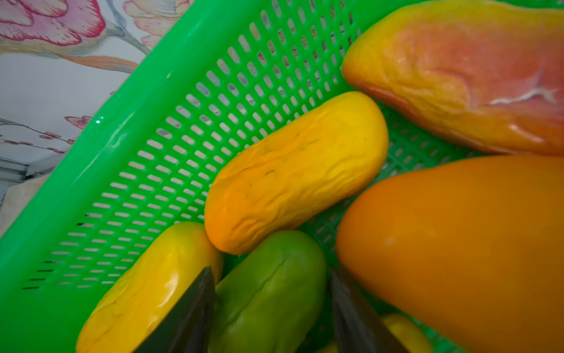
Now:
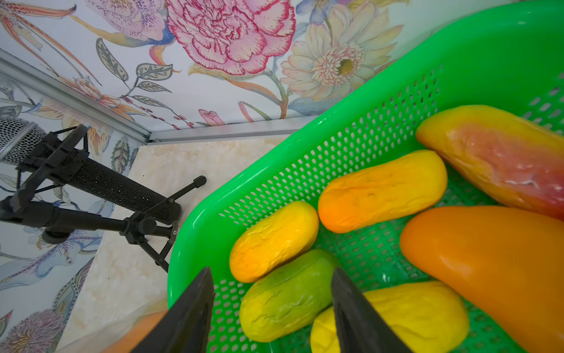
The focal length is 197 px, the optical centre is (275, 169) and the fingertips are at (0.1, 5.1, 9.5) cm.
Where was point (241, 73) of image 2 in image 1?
[75, 41]
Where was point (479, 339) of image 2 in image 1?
out of view
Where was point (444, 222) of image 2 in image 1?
[396, 201]
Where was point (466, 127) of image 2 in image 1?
[412, 28]
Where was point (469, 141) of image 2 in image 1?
[421, 49]
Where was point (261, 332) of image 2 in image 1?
out of view
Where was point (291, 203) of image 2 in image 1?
[168, 229]
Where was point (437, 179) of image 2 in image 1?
[369, 125]
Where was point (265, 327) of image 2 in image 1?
out of view
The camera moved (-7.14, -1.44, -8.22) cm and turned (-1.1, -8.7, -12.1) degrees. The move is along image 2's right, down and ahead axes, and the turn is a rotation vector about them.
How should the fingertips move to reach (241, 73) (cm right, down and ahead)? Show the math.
In image 1: (75, 41)
Lens distortion: small
With the camera's turn undone = (75, 41) rotated by (1.1, 8.7, 12.1) degrees = (152, 19)
Parallax in x = 152 - 241 = -89 px
Pixels from centre = 152 - 275 = -123 px
Depth = (focal length · move right - pixels from centre · move ahead) / parallax = (197 · (-7.14) - (-123) · (-8.22)) / (-89) = (-1406.58 - 1011.06) / (-89) = -2417.64 / (-89) = 27.2 cm
Right of the camera ≈ -4.7 cm
Down from the camera ≈ -12.2 cm
From the fingertips = (right, down, depth) - fingertips = (-4.7, -12.2, 27.2) - (0.1, 5.1, 9.5) = (-4.8, -17.3, 17.7) cm
If I closed now, would that point be between the fingertips? no
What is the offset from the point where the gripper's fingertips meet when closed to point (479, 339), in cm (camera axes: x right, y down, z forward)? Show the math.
In image 1: out of view, so can't triangulate
Estimated depth ≈ 14.3 cm
Right of the camera ≈ 14.8 cm
Down from the camera ≈ 11.5 cm
From the fingertips = (right, down, depth) - fingertips = (14.8, 11.5, 14.3) - (0.1, 5.1, 9.5) = (14.7, 6.4, 4.8) cm
If I closed now, would that point be between the fingertips? no
